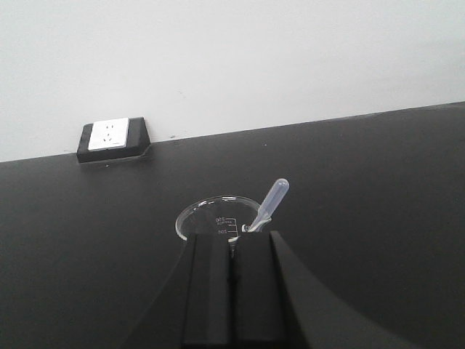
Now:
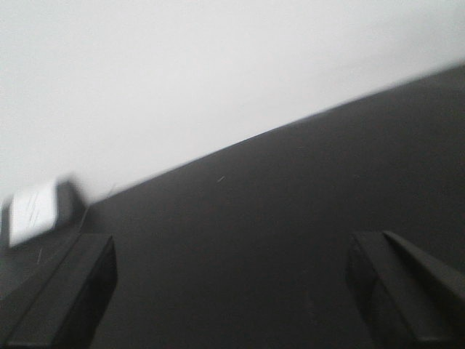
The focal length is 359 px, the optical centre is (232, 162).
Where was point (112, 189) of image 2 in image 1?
[173, 136]
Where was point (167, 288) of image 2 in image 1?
[205, 198]
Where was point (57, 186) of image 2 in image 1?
[132, 120]
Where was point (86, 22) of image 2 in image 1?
out of view
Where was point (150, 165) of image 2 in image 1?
[209, 124]
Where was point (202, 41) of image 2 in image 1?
[283, 29]
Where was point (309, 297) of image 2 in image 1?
[317, 219]
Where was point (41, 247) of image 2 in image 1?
[108, 161]
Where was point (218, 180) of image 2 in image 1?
[264, 144]
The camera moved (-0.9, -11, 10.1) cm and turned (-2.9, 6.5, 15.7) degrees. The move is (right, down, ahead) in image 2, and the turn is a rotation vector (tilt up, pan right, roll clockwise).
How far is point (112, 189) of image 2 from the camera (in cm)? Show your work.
In image 1: (173, 136)
Lens distortion: small
With the camera's turn undone = (173, 136) rotated by (2.9, -6.5, -15.7) degrees = (123, 140)
Parallax in y = 140 − 189 = -49 px
Pixels from centre = 140 − 162 = -22 px
Depth = (focal length × move down − pixels from centre × move ahead) / parallax = (359 × (-11) − (-22) × 10.1) / (-49) = (-3949 − (-222.2)) / (-49) = -3726.8 / (-49) = 76.1 cm
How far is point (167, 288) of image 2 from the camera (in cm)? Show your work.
In image 1: (205, 198)
Lens distortion: small
With the camera's turn undone = (205, 198) rotated by (2.9, -6.5, -15.7) degrees = (173, 192)
Parallax in y = 192 − 288 = -96 px
Pixels from centre = 192 − 162 = 30 px
Depth = (focal length × move down − pixels from centre × move ahead) / parallax = (359 × (-11) − 30 × 10.1) / (-96) = (-3949 − 303) / (-96) = -4252 / (-96) = 44.3 cm
